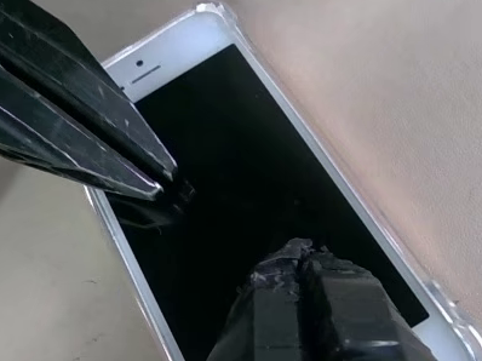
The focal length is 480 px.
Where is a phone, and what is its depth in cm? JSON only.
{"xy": [264, 177], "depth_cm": 11.5}
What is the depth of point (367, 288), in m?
0.077
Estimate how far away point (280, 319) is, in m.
0.068
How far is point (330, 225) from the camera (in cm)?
10.8
